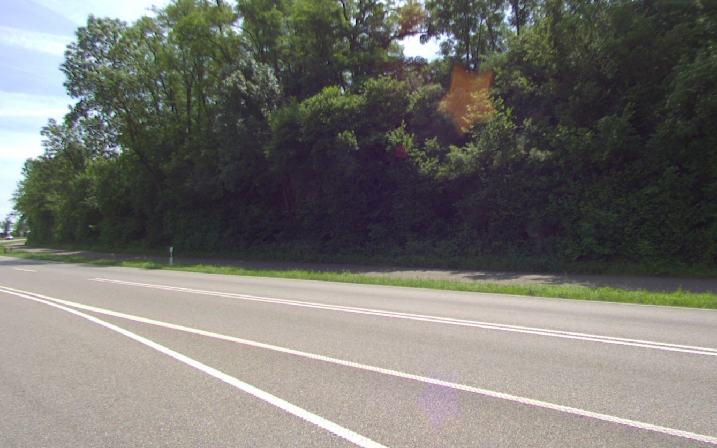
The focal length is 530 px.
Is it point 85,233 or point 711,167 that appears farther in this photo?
point 85,233

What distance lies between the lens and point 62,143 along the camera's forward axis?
63992 millimetres

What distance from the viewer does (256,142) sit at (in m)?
31.6

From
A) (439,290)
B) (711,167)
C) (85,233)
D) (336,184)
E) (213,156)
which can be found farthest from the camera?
(85,233)

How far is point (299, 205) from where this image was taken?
1379 inches

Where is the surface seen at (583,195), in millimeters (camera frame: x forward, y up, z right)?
(19407, 1055, 8380)

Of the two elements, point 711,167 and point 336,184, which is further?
point 336,184

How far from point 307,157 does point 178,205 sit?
54.0ft

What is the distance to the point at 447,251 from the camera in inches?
901

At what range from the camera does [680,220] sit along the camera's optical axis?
55.2 ft

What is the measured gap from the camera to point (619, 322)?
8065 mm

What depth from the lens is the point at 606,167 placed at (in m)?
19.4

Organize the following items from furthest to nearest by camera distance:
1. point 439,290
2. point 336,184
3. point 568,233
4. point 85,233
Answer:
1. point 85,233
2. point 336,184
3. point 568,233
4. point 439,290

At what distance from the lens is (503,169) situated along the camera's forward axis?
22137 mm

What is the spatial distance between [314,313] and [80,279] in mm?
14062

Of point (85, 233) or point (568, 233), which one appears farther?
point (85, 233)

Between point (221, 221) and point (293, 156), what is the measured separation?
36.8ft

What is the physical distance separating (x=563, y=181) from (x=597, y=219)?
3450mm

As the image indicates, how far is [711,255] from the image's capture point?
16.2m

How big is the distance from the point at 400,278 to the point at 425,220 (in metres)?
7.21

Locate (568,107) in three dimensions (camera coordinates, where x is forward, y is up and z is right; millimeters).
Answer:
(20717, 4470, 8346)

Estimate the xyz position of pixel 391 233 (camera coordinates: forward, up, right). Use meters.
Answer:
(26.33, -0.47, 1.64)

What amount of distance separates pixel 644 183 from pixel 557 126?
5931 mm
